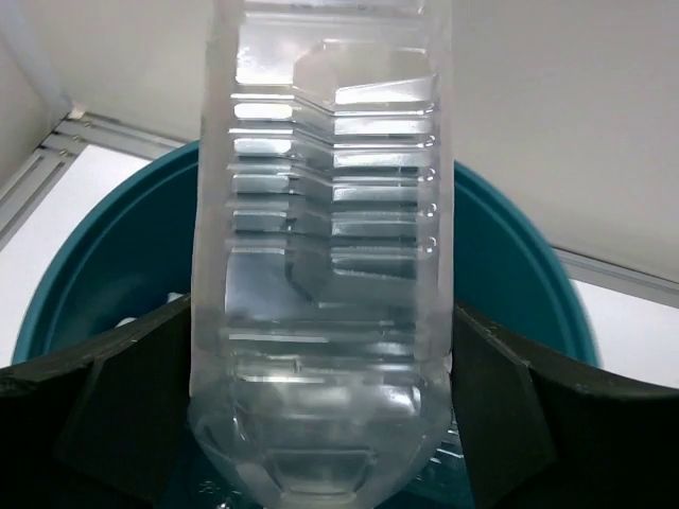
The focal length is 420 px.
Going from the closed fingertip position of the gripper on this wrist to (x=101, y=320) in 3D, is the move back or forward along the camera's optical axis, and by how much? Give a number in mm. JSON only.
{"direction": "forward", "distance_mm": 48}

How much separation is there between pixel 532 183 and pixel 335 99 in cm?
41.9

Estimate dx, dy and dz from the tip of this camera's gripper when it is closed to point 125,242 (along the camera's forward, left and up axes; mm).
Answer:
(55, 99, 25)

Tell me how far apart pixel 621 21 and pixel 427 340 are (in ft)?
1.153

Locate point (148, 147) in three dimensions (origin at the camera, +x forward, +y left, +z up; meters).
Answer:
(0.573, 0.265, 0.153)

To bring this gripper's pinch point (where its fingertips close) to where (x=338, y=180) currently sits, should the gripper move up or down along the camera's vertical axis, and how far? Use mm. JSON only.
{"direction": "up", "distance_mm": 42}

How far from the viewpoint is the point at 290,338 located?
12.7 centimetres

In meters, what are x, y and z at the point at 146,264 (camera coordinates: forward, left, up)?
(0.222, 0.103, -0.003)

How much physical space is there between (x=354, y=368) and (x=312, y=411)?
0.059 ft

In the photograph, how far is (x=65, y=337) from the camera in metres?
0.177

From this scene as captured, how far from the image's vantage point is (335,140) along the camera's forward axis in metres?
0.138

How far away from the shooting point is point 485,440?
0.101 m

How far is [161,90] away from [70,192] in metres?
0.172

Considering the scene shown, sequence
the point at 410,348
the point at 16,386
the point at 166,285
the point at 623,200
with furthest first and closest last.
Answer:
the point at 623,200, the point at 166,285, the point at 410,348, the point at 16,386

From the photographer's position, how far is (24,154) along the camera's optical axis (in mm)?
566

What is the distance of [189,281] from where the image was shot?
0.853ft

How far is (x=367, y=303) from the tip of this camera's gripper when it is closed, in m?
0.024

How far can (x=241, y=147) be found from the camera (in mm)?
136

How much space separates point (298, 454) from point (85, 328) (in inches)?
4.94

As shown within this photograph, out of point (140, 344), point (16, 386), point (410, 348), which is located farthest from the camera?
point (410, 348)

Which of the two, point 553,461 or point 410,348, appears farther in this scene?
point 410,348

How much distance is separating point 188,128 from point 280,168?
504mm

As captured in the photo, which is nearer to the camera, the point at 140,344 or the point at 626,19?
the point at 140,344

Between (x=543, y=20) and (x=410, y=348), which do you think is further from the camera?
(x=543, y=20)

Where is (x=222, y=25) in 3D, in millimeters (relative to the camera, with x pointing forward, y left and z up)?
(141, 40, 79)

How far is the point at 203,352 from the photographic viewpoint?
122 millimetres

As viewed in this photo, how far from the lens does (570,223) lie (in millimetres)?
527
